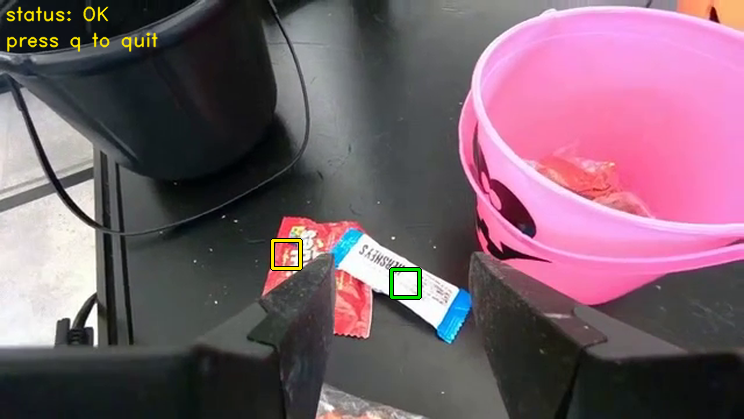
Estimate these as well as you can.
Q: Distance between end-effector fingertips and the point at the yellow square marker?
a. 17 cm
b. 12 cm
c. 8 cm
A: a
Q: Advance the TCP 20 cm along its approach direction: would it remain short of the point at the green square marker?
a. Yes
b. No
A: b
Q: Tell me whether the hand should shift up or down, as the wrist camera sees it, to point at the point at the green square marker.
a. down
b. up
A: a
